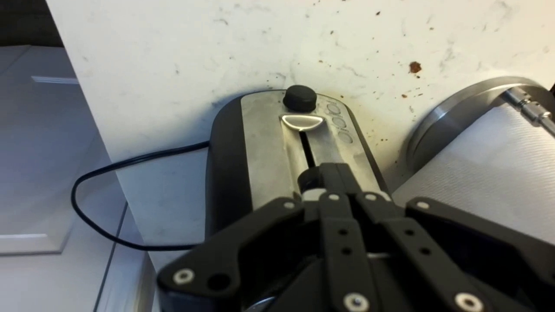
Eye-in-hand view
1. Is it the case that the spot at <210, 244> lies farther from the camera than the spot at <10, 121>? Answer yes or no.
no
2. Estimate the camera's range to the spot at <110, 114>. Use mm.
~309 millimeters
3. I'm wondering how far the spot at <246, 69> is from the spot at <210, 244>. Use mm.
~223 millimeters
